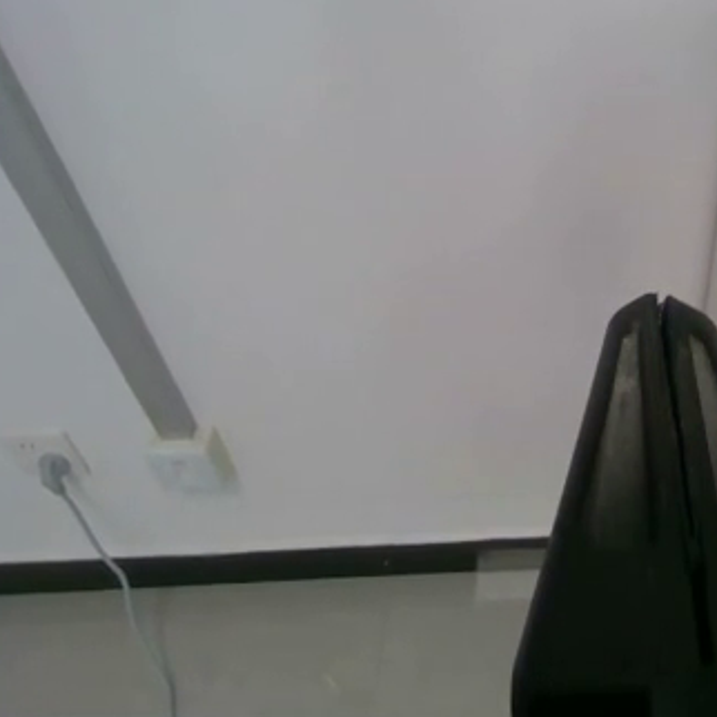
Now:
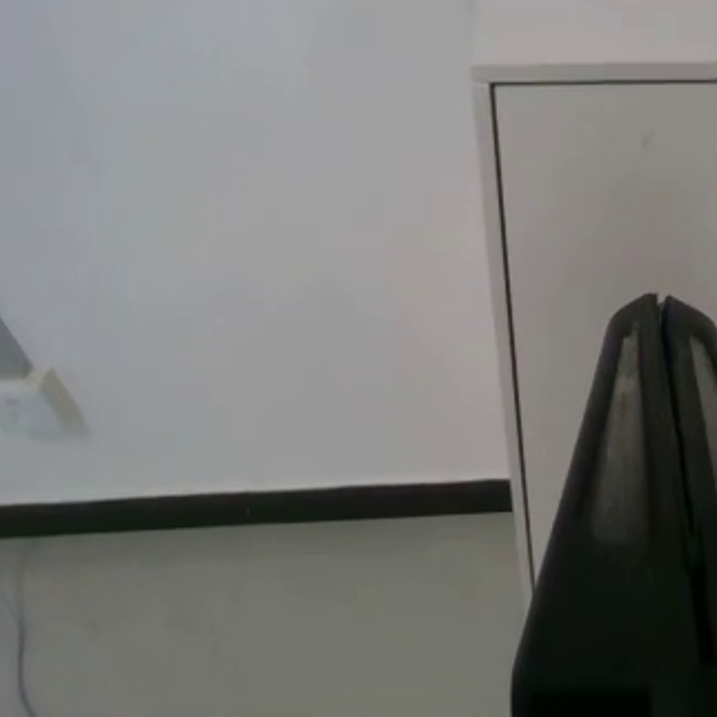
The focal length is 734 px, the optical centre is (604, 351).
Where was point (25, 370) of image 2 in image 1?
[191, 430]
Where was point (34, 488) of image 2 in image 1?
[179, 541]
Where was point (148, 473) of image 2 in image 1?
[294, 526]
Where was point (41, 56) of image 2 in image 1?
[263, 126]
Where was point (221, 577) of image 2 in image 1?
[365, 633]
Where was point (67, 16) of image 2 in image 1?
[297, 86]
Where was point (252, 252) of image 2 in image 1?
[440, 315]
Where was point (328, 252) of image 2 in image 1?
[517, 315]
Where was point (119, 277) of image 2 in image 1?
[301, 339]
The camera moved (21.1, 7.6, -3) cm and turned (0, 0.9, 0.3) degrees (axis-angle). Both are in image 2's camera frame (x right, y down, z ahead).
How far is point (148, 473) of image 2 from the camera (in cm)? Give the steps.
Match in image 1: (294, 526)
Lens distortion: small
Corrected for the turn = (294, 526) rotated by (0, -0.9, -0.3) degrees = (281, 529)
Shift in x = 281 - 148 = 133 px
Pixels from centre = 281 - 604 = -323 px
Depth = (focal length * move right - pixels from centre * move ahead) / shift = (734 * 21.1 - (-323) * (-3)) / 133 = (15487.4 - 969) / 133 = 14518.4 / 133 = 109.2 cm
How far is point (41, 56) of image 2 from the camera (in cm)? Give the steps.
Match in image 1: (263, 126)
Lens distortion: small
Corrected for the turn = (263, 126) rotated by (0, -0.9, -0.3) degrees = (248, 126)
Shift in x = 248 - 41 = 207 px
Pixels from centre = 248 - 604 = -356 px
Depth = (focal length * move right - pixels from centre * move ahead) / shift = (734 * 21.1 - (-356) * (-3)) / 207 = (15487.4 - 1068) / 207 = 14419.4 / 207 = 69.7 cm
